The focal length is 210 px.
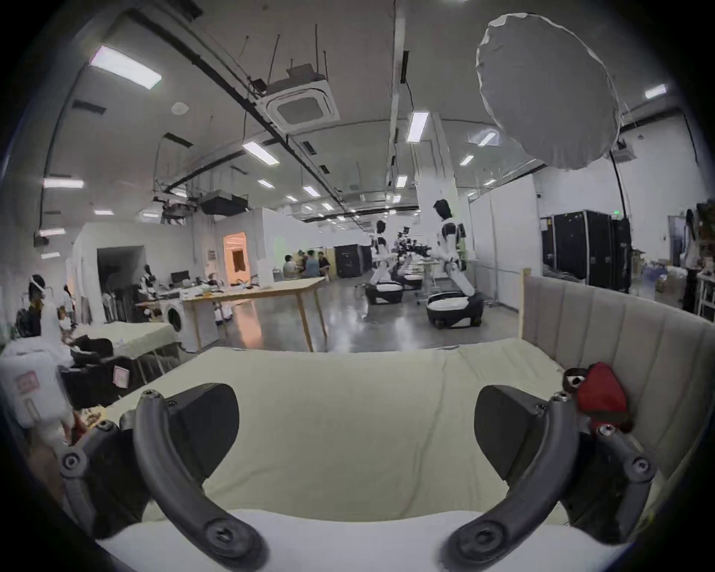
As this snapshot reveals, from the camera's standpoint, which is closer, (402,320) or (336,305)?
(402,320)

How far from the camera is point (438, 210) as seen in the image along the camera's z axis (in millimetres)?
2355

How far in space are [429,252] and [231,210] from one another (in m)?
7.01

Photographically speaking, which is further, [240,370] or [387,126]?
[387,126]

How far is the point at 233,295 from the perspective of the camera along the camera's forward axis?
1.96 m

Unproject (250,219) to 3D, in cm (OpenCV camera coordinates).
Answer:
(-379.9, -238.3, 668.1)

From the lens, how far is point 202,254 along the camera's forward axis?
20.891ft

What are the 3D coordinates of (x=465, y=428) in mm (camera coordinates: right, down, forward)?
(314, 412, 473)

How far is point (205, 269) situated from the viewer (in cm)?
644.7

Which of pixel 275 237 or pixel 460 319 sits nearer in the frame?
pixel 460 319

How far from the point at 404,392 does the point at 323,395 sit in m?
0.31

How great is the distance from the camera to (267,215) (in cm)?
685.7

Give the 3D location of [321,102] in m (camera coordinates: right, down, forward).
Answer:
(-0.522, -2.647, 2.251)

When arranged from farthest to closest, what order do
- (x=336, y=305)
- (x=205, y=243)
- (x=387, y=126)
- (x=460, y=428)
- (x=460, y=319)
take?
(x=205, y=243), (x=387, y=126), (x=336, y=305), (x=460, y=319), (x=460, y=428)

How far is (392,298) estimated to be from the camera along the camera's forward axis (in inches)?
151.53

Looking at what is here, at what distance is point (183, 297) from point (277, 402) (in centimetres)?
235.4

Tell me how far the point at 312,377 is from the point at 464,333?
1.91 m

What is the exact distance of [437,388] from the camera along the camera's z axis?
70.0cm

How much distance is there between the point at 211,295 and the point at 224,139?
4.96m

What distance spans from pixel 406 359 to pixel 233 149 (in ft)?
22.59

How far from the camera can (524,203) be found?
1.95 meters

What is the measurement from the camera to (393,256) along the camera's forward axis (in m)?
3.76

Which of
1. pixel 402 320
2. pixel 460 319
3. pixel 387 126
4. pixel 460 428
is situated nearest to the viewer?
pixel 460 428
